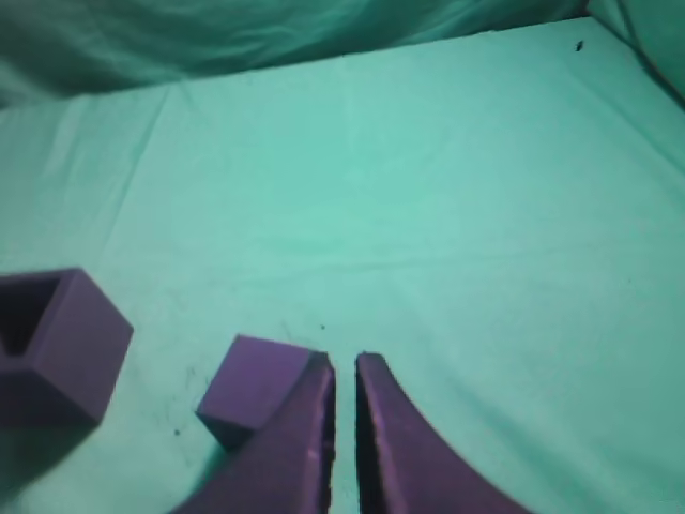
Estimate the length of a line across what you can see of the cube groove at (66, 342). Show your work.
Physical size ~ 10.7 cm
Edges: (66, 269), (66, 426)
Apparent size = 426 - 269 = 157 px
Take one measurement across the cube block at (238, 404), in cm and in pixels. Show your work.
Physical size ~ 6.5 cm
Edges: (217, 439), (276, 342)
Apparent size = sqrt((276 - 217)**2 + (439 - 342)**2) = 114 px
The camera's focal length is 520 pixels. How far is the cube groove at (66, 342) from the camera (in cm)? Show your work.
Distance = focal length * physical size / apparent size = 520 * 10.7 / 157 = 35.4 cm
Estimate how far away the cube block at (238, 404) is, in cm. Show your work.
Distance = focal length * physical size / apparent size = 520 * 6.5 / 114 = 29.6 cm
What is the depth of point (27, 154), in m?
0.642
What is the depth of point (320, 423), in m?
0.085
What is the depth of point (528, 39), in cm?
61.4
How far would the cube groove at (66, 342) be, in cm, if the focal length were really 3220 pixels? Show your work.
Distance = focal length * physical size / apparent size = 3220 * 10.7 / 157 = 219.5 cm
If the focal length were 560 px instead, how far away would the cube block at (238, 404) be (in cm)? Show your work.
Distance = focal length * physical size / apparent size = 560 * 6.5 / 114 = 31.9 cm
